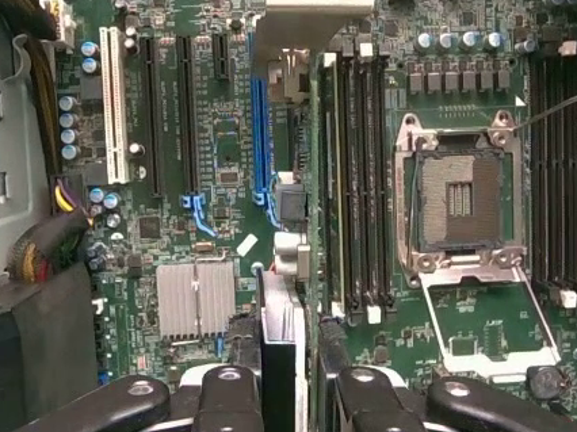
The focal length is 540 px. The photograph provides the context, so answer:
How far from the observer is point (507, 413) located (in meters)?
0.10

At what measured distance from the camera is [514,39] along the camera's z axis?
1.026ft

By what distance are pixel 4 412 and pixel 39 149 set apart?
0.15 meters

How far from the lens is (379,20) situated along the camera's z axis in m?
0.30

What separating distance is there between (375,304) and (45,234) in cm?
18.2

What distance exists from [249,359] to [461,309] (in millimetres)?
238

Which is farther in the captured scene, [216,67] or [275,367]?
[216,67]

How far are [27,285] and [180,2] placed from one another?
173mm

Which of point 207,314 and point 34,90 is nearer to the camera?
point 34,90

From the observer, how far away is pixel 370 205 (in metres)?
0.32

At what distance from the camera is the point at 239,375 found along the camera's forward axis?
11.1 centimetres

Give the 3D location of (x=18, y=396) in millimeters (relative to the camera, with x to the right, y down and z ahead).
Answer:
(-99, 66, 193)

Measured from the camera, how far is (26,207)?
265mm

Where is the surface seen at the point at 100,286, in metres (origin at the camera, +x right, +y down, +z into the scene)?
(-0.109, 0.041, 0.306)

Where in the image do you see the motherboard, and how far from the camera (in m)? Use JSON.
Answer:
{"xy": [217, 160], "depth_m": 0.304}

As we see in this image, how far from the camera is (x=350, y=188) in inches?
12.27

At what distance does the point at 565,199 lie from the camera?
1.071 feet

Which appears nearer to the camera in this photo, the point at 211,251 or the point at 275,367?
the point at 275,367
